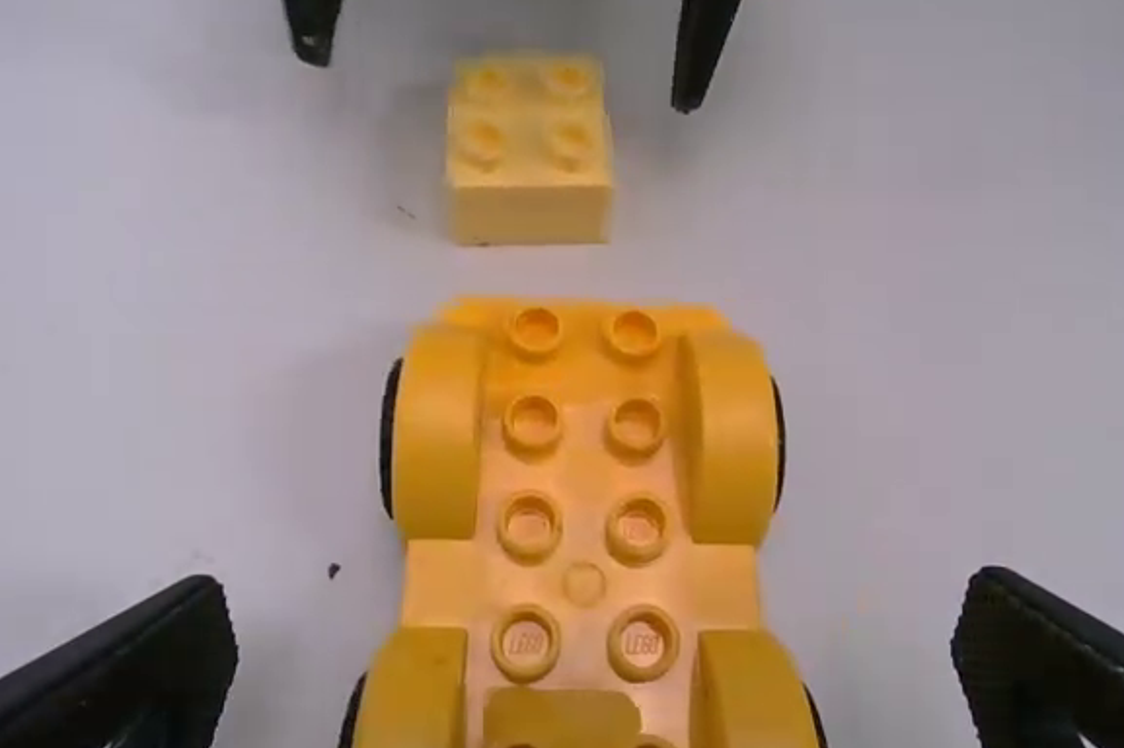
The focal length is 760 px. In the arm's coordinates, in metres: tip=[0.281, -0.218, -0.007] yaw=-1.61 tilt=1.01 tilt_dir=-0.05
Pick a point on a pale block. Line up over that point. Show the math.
Pale block: at (530, 160)
Spot straight below the gripper: (596, 631)
Offset right in the image: about -0.012 m
Offset up in the image: about 0.087 m
Image right, in the arm's axes = (cos(yaw), sin(yaw)) = (cos(-1.61), sin(-1.61)) = (-0.039, -0.999)
Image up, in the arm's axes = (-sin(yaw), cos(yaw)) = (0.999, -0.039)
Move = offset right * image right + offset up * image up = -0.012 * (-0.039, -0.999) + 0.087 * (0.999, -0.039) = (0.087, 0.009) m
Target = tip + move = (0.281, -0.218) + (0.087, 0.009) = (0.368, -0.209) m
Length of the move = sqrt(0.087^2 + 0.009^2) = 0.087 m
Already lined up (within 0.02 m)? 0.087 >= 0.02, so no
